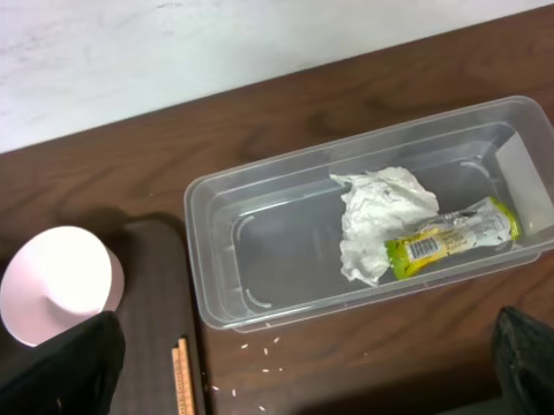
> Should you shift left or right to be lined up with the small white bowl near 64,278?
left
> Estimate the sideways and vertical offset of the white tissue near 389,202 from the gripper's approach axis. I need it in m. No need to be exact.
0.09 metres right, 0.08 metres down
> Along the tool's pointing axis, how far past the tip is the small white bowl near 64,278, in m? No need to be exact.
0.27 metres
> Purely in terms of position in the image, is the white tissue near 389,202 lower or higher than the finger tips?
higher
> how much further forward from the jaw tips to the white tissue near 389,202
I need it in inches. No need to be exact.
11 inches
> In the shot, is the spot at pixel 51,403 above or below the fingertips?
below
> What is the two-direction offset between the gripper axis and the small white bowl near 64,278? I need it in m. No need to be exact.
0.26 metres left, 0.17 metres down
